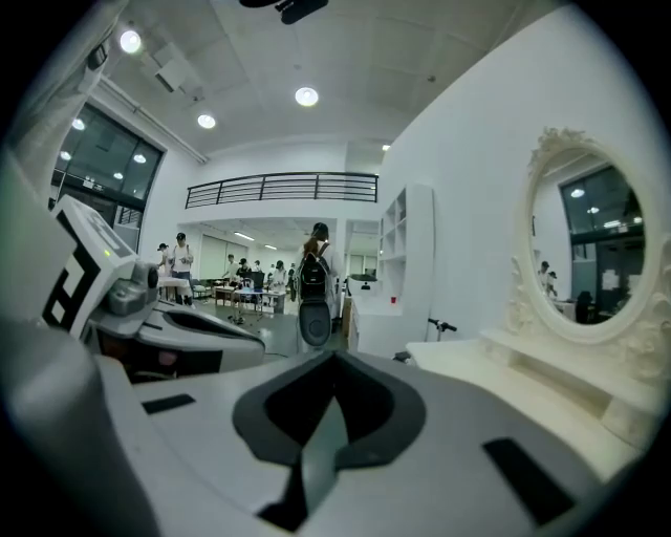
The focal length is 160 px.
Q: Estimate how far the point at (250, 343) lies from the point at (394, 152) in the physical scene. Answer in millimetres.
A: roughly 3151 millimetres
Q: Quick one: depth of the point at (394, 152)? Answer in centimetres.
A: roughly 224.1 centimetres
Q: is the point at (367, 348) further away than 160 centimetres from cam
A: no
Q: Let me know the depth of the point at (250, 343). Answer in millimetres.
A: roughly 128 millimetres
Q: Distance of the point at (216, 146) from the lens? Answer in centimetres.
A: roughly 361.6 centimetres
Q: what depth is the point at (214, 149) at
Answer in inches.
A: roughly 146.1 inches
